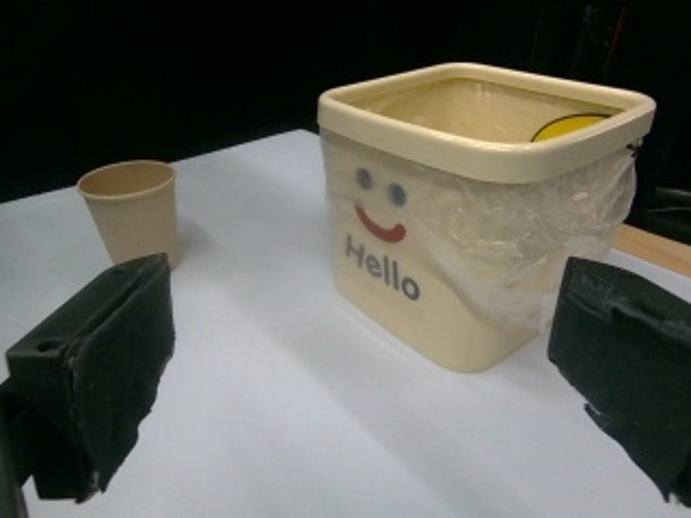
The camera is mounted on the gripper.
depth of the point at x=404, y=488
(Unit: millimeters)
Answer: That's 236 mm.
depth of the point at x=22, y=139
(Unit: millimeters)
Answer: That's 916 mm.
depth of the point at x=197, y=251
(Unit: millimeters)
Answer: That's 422 mm.
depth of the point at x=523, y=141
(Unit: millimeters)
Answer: That's 364 mm.
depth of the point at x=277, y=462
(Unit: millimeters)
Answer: That's 246 mm.
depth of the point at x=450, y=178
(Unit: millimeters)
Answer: That's 240 mm.
